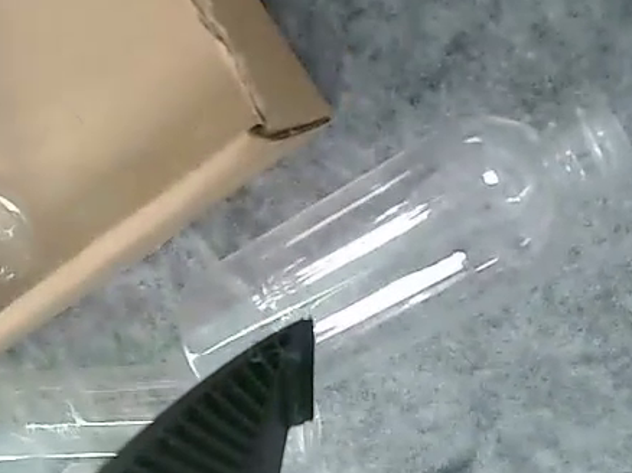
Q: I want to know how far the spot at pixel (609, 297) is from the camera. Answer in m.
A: Roughly 0.170 meters.
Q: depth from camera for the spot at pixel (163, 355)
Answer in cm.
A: 22.4 centimeters from the camera.
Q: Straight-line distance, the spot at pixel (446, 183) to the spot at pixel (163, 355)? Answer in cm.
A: They're about 11.3 centimeters apart.
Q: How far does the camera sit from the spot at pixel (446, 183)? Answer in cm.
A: About 17.6 centimeters.
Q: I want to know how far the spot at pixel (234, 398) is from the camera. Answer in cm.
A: That's 10.8 centimeters.
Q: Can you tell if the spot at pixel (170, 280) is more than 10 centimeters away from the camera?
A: yep
